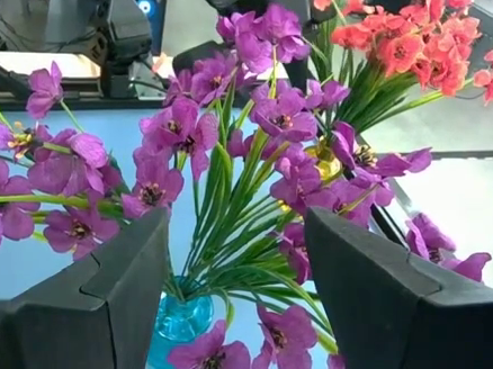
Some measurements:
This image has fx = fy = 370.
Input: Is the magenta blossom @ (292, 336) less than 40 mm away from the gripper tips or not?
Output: no
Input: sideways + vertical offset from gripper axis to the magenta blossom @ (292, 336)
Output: right 25 mm / down 71 mm
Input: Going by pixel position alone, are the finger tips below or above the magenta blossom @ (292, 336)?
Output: above
